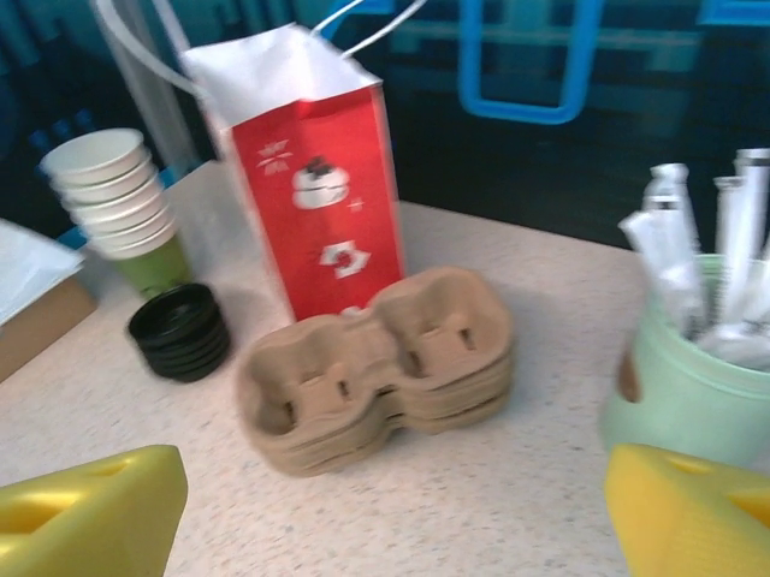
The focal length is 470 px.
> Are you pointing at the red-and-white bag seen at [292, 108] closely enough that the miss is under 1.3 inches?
No
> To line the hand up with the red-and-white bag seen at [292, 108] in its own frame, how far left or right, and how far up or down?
6.4 centimeters left and 4.5 centimeters up.
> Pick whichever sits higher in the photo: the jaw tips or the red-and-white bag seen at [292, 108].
The red-and-white bag seen at [292, 108].
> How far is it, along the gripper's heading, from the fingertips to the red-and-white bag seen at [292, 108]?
About 26.1 centimeters.
